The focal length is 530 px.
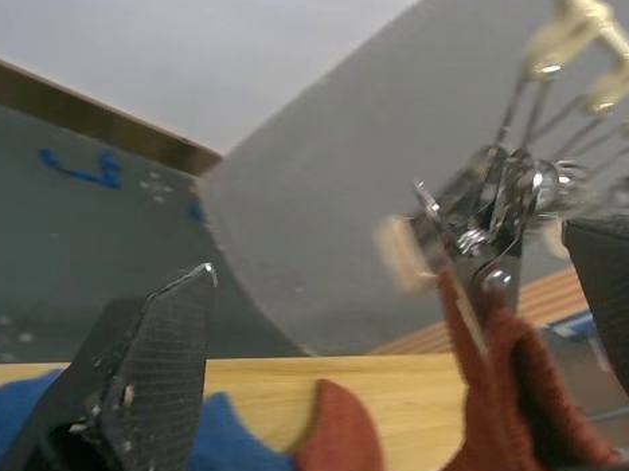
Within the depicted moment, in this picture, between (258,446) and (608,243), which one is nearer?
(608,243)

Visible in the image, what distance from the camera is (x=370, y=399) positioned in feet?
1.320

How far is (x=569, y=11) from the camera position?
0.169 m

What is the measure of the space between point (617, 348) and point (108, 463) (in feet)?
0.264

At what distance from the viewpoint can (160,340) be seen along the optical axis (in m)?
0.082

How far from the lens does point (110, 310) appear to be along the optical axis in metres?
0.084

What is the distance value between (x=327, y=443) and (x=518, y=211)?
244mm

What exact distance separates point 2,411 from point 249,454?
0.131 metres

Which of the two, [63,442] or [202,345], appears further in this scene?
[202,345]

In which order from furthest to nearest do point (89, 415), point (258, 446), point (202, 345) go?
1. point (258, 446)
2. point (202, 345)
3. point (89, 415)

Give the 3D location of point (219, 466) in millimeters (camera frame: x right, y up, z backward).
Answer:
(-51, -126, -291)

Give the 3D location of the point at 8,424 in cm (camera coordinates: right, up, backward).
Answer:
(-12.8, -7.9, -22.9)

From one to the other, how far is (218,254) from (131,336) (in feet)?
3.895

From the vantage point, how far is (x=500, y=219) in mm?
151

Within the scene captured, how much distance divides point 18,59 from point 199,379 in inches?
41.38

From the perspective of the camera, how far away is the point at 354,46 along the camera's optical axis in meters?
1.076

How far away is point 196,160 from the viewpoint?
1.266 metres

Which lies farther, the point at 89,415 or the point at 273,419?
the point at 273,419

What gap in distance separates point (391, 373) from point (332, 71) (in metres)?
0.817

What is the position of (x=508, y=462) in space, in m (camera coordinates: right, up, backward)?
(0.042, -0.050, -0.112)

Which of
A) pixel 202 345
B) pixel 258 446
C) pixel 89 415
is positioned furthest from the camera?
pixel 258 446

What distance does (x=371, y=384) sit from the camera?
0.413 metres

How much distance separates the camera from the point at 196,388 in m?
0.095
